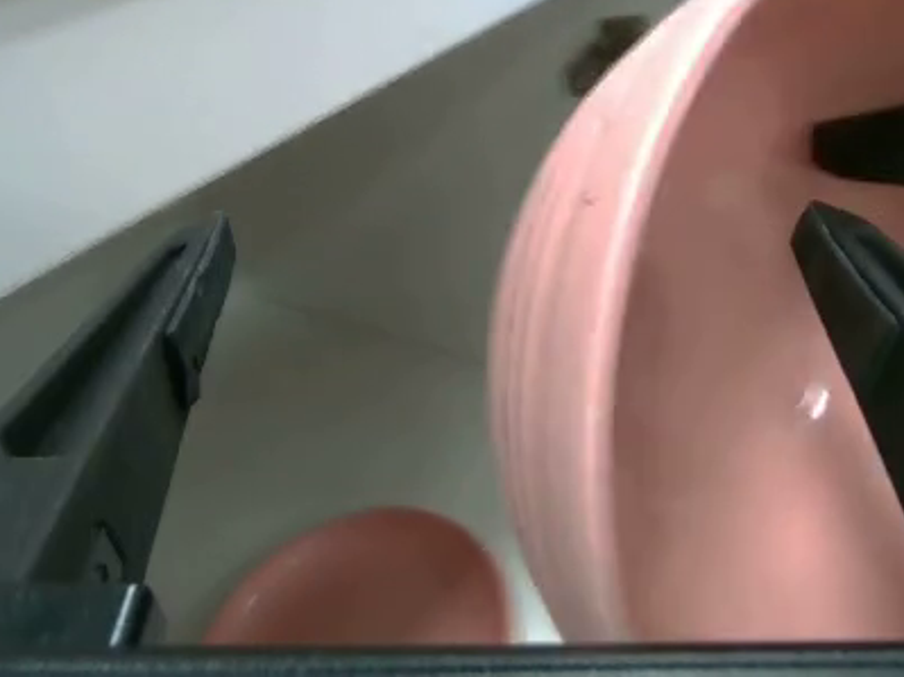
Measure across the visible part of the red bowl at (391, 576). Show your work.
Real size ~ 13.0 cm
Opposite edges: (248, 576), (501, 576)
Size in pixels = 501 - 248 = 253 px
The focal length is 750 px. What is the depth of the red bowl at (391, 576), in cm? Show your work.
Depth = focal length * real size / size in pixels = 750 * 13.0 / 253 = 38.5 cm
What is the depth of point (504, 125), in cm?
40.6
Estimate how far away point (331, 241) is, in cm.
56.1
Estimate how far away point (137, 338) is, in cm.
9.9
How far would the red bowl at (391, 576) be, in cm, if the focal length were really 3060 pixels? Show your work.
Depth = focal length * real size / size in pixels = 3060 * 13.0 / 253 = 157.2 cm
